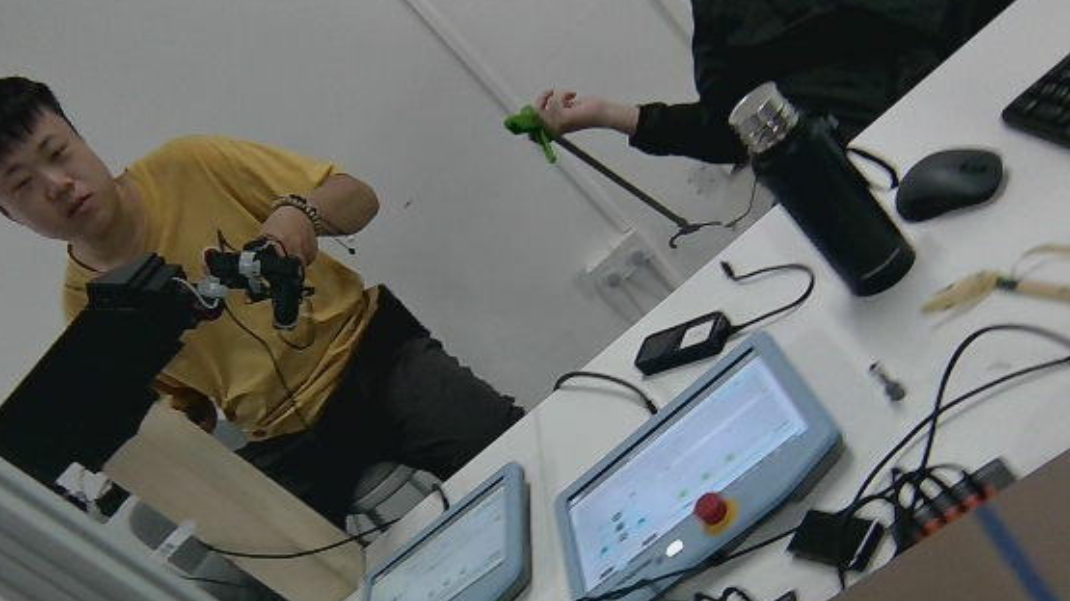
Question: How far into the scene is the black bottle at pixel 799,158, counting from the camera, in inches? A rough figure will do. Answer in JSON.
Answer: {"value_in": 32}

